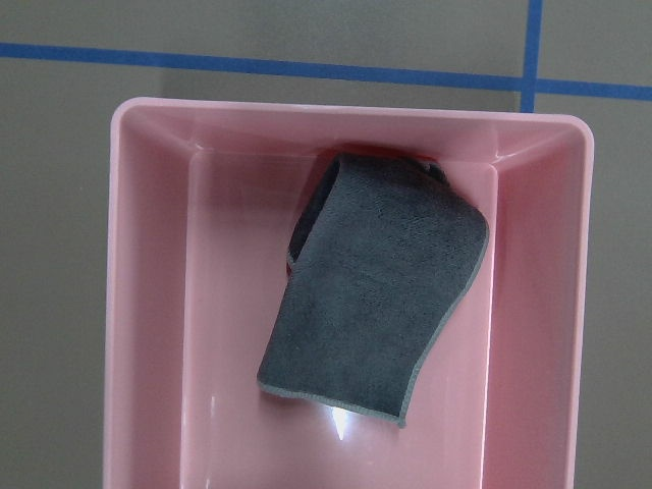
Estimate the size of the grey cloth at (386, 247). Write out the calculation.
Actual size ≈ 17.2 cm
Opposite edges: (346, 408), (409, 160)
Size in the image = sqrt((409 - 346)^2 + (408 - 160)^2) = 256 px
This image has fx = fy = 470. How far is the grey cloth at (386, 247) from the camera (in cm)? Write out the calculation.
Distance = focal length * actual size / size in the image = 470 * 17.2 / 256 = 31.6 cm
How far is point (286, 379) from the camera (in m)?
0.31
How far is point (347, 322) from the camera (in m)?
0.31
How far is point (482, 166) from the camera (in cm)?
33.9
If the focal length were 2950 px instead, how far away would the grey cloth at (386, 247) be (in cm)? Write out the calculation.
Distance = focal length * actual size / size in the image = 2950 * 17.2 / 256 = 198.2 cm
